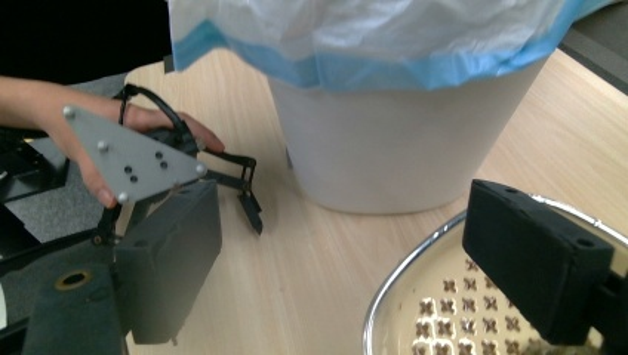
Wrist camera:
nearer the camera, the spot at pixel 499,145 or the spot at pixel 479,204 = The spot at pixel 479,204
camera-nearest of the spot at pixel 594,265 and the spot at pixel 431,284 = The spot at pixel 594,265
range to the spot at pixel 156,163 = 22.4 cm
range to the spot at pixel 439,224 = 30.7 cm
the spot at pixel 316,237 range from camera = 30.8 cm
